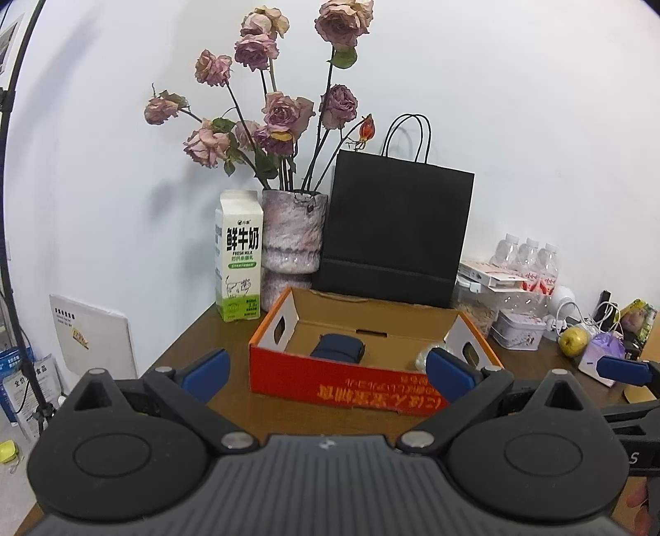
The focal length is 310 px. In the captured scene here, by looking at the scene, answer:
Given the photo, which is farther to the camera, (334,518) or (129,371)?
(129,371)

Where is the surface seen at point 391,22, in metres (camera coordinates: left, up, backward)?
(-0.140, 0.563, -0.502)

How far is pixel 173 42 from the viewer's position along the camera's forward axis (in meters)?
0.54

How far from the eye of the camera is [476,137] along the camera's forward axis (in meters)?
0.57

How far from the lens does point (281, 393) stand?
1.170 feet

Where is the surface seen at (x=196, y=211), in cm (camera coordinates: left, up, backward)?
(30.5, 14.7, -65.8)

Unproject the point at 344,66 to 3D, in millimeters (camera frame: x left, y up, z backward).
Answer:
(-20, 271, -333)

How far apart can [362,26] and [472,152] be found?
400mm

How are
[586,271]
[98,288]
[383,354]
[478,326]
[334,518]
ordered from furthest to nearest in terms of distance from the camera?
[98,288]
[586,271]
[478,326]
[383,354]
[334,518]

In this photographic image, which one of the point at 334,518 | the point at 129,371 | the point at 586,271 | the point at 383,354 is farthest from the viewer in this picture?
the point at 129,371

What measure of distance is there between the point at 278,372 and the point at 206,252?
1.443 ft

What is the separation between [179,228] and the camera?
67.2 cm

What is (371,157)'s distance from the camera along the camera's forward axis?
20.06 inches

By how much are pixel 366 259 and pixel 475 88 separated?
0.46 metres

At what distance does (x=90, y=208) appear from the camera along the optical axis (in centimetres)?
67.0

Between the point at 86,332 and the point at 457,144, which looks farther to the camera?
the point at 86,332

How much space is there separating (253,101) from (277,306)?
450 mm

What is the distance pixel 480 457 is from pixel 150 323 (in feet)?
2.92

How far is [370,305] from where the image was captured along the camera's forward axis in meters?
0.55

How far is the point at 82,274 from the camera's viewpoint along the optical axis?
73.2cm

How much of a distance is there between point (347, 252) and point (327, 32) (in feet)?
1.21

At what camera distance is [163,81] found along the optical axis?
22.37 inches

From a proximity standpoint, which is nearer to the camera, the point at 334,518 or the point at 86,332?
the point at 334,518
